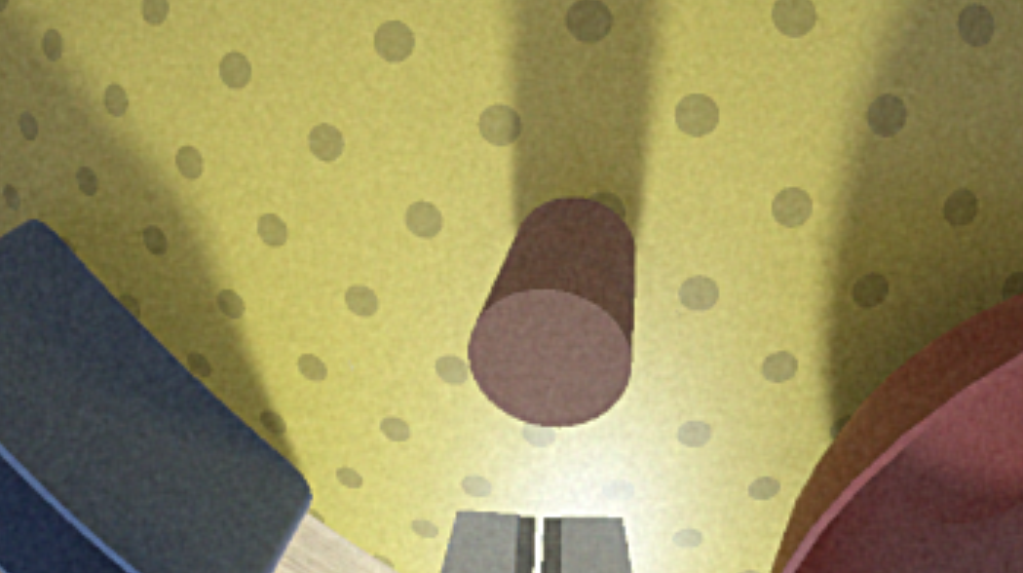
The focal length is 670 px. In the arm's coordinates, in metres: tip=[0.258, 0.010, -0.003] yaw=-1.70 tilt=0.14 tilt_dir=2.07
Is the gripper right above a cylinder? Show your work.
Cylinder: at (559, 317)
Spot straight below the gripper: (572, 385)
Error right in the picture ~ -0.004 m
Error up in the picture ~ 0.017 m
Picture right, in the arm's axes = (cos(yaw), sin(yaw)) = (cos(-1.70), sin(-1.70)) = (-0.129, -0.992)
Picture up, in the arm's axes = (-sin(yaw), cos(yaw)) = (0.992, -0.129)
Move = error right * picture right + error up * picture up = -0.004 * (-0.129, -0.992) + 0.017 * (0.992, -0.129) = (0.017, 0.002) m
Target = tip + move = (0.258, 0.010) + (0.017, 0.002) = (0.275, 0.012) m
Distance to move = sqrt(0.017**2 + 0.002**2) = 0.017 m
Lined up (within 0.02 m)? 0.017 < 0.02, so yes
